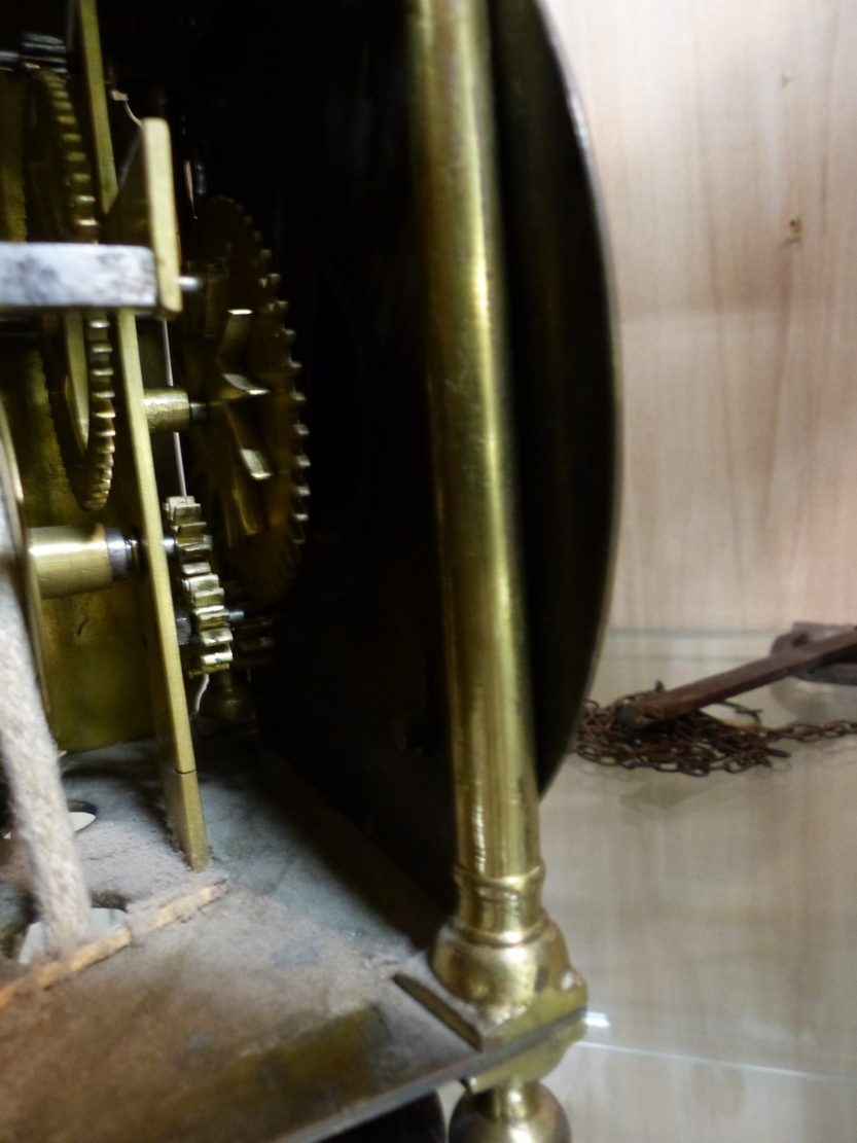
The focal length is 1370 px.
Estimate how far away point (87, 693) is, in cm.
25.4
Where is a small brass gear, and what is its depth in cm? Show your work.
Pixel: (71, 331)
Endpoints: (43, 68), (92, 510)
Size in pixels = √((92 - 43)² + (510 - 68)²) = 445 px
Real size ≈ 6.5 cm
Depth = focal length × real size / size in pixels = 1370 × 6.5 / 445 = 20.0 cm
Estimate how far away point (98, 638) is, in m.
0.25
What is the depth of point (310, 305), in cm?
21.3
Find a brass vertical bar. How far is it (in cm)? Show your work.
Pixel: (163, 616)
Endpoints: (121, 310), (194, 867)
Size in pixels = √((194 - 121)² + (867 - 310)²) = 562 px
Real size ≈ 8.0 cm
Depth = focal length × real size / size in pixels = 1370 × 8.0 / 562 = 19.5 cm
